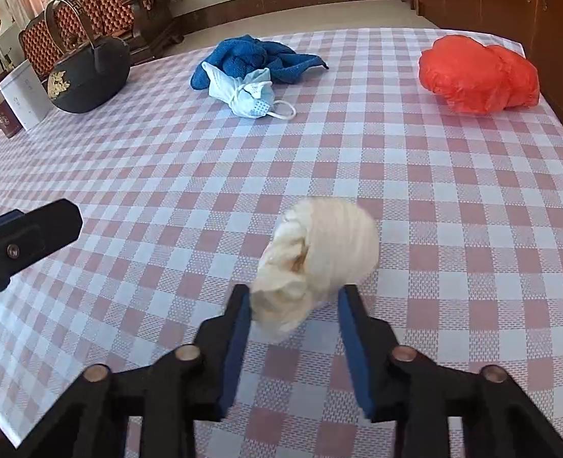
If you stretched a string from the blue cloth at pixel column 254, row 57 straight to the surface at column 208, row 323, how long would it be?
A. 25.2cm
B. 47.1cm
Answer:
A
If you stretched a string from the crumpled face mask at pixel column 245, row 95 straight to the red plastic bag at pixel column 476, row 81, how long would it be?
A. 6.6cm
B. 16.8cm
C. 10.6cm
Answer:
B
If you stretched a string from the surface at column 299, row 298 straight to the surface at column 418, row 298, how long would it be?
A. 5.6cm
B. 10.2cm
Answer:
A
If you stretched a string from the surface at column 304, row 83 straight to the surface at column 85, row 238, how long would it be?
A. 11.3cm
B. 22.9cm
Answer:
B
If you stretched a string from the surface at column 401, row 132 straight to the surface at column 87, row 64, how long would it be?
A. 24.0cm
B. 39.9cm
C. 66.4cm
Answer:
B
